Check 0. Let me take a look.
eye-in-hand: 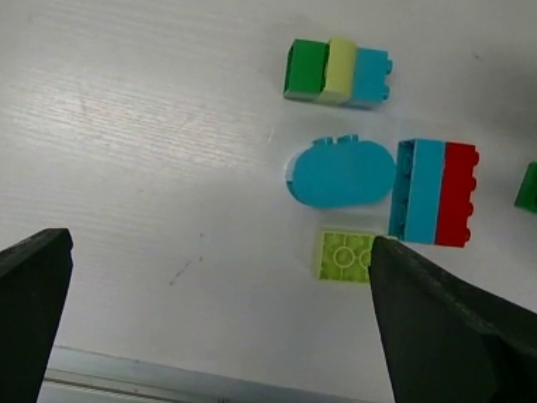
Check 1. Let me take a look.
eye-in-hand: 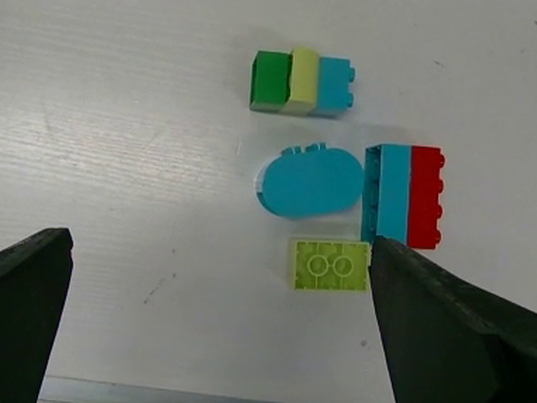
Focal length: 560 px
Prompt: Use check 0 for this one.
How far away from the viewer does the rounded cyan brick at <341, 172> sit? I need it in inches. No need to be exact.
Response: 13 inches.

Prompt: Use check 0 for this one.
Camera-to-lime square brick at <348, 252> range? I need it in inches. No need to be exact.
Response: 14 inches.

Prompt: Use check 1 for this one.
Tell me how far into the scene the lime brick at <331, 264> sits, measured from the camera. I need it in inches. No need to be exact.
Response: 14 inches.

